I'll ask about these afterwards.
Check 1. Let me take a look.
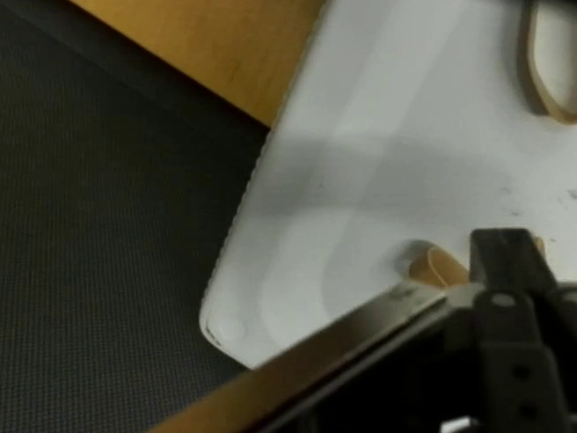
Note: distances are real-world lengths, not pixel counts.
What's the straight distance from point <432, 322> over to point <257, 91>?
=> 334 mm
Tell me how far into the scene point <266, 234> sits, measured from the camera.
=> 275 mm
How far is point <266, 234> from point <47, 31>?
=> 296 mm
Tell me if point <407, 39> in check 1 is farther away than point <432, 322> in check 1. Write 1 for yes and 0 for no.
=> 1
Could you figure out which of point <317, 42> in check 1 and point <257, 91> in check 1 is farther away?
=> Point <257, 91> in check 1
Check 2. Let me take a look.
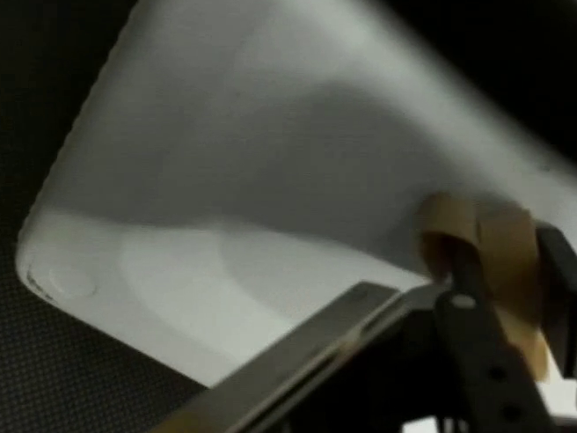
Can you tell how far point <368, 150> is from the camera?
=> 155 mm
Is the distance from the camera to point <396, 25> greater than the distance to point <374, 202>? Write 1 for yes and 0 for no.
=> 0
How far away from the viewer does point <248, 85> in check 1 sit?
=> 433 mm
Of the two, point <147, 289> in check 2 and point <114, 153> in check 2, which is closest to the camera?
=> Point <114, 153> in check 2
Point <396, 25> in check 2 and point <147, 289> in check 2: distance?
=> 113 mm
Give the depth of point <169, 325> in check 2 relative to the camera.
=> 213 mm
